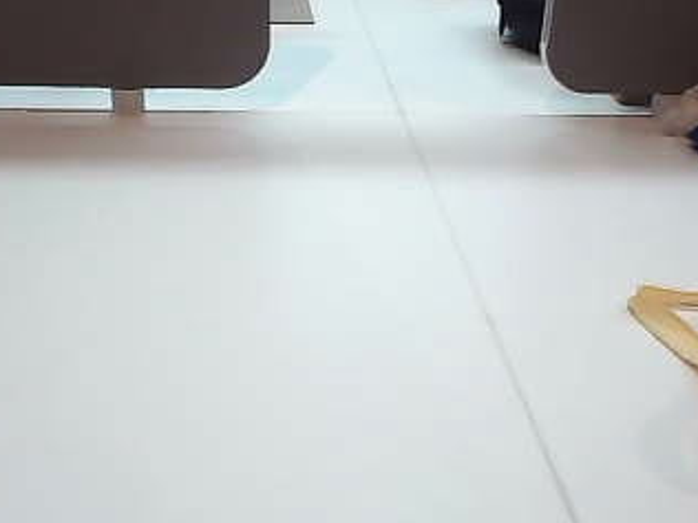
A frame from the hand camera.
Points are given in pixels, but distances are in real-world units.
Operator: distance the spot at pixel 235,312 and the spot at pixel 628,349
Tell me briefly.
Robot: Estimated: 0.184 m.
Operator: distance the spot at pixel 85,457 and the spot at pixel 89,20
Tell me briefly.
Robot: Estimated: 0.388 m.
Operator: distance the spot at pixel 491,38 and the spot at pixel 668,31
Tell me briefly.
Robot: Estimated: 0.253 m.
